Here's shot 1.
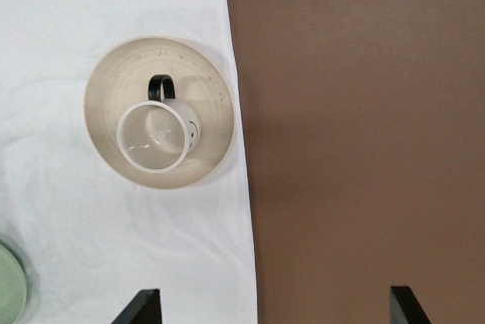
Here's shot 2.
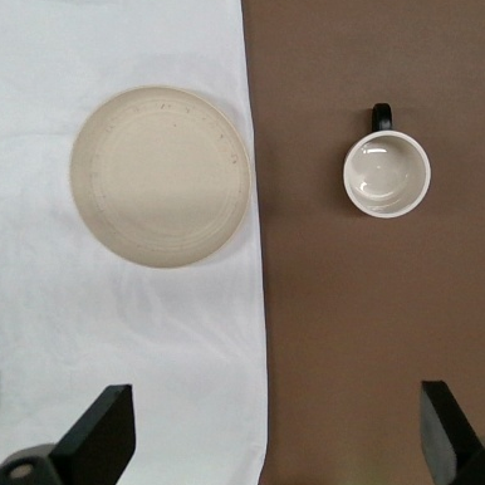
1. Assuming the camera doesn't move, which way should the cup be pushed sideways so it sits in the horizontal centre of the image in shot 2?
left
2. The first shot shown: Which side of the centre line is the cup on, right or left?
left
